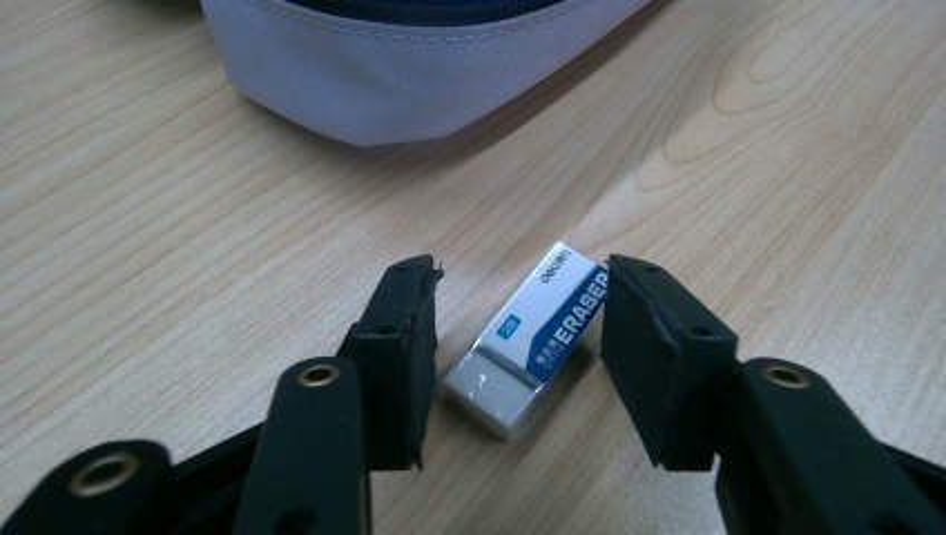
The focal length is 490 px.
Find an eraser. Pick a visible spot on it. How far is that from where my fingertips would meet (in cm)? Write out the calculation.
Where the fingertips would meet: pixel (514, 299), depth ≈ 11.4 cm
Eraser: pixel (529, 335), depth ≈ 10.4 cm
Forward = object depth - fingertip depth = 10.4 - 11.4 = -1.0 cm
Right of the fingertips ≈ 0.3 cm
Down from the fingertips ≈ 0.7 cm
Distance = √(forward² + right² + down²) = √((-1.0)² + 0.3² + 0.7²) = 1.3 cm
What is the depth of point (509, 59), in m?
0.110
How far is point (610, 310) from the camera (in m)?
0.091
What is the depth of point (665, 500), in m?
0.096
